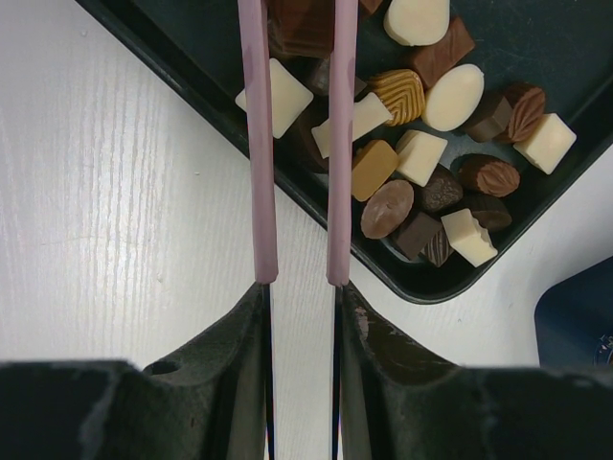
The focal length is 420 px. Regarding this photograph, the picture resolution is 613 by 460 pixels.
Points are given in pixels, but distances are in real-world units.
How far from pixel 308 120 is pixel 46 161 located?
124 millimetres

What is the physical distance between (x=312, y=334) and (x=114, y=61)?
0.186m

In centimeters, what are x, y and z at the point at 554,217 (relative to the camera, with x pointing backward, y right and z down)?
(-28.5, 17.2, -0.9)

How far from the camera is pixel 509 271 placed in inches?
11.43

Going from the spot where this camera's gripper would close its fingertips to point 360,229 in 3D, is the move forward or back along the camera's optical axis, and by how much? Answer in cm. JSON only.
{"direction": "forward", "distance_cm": 8.3}

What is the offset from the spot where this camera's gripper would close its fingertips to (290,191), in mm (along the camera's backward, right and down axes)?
(-53, -7, -38)

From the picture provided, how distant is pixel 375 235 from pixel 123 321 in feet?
0.485

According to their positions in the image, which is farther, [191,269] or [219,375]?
[191,269]

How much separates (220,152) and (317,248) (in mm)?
78

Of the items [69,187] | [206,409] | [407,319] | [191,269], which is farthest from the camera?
[407,319]

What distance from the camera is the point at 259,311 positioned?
0.354 ft

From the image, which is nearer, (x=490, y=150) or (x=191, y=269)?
(x=191, y=269)

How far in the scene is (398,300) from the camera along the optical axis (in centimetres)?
27.3

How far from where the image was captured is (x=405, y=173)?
0.217 metres

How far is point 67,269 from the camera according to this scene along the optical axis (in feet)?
0.691

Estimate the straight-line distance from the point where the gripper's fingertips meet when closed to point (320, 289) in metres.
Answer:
0.107

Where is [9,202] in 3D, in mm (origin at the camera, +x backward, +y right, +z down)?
(-194, -140, -13)

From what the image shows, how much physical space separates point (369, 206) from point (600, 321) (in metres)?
0.178

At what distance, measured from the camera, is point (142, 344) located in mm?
235

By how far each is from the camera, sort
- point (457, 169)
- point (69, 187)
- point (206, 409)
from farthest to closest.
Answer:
point (457, 169)
point (69, 187)
point (206, 409)

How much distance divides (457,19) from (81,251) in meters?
0.221

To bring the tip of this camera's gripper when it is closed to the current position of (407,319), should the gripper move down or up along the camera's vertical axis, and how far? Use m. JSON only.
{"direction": "down", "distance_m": 0.042}

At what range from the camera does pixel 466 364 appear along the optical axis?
31.0 centimetres

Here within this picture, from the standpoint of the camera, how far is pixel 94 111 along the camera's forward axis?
191 mm

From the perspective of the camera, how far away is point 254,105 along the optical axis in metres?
0.104

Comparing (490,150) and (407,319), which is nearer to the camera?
(490,150)

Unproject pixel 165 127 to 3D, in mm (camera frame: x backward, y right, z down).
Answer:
(-201, -69, -49)
